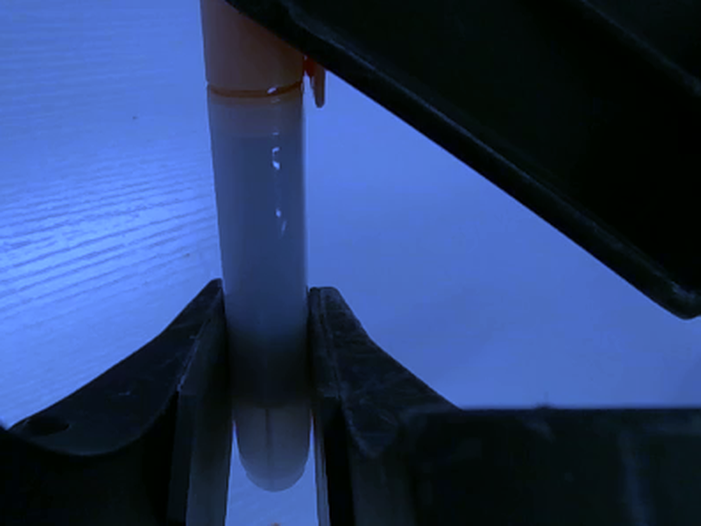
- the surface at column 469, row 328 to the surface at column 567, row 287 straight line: 9.5 centimetres
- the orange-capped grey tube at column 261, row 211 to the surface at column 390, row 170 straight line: 27.7 centimetres
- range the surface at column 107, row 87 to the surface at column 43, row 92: 2.8 centimetres
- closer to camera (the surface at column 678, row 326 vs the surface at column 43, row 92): the surface at column 43, row 92
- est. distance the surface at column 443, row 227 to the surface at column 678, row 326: 21.1 centimetres
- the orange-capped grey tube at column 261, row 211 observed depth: 11.0 centimetres
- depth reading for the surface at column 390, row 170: 38.1 centimetres
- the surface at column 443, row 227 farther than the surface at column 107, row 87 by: 9.5 centimetres
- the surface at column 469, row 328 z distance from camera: 37.4 centimetres
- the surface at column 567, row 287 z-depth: 43.5 centimetres
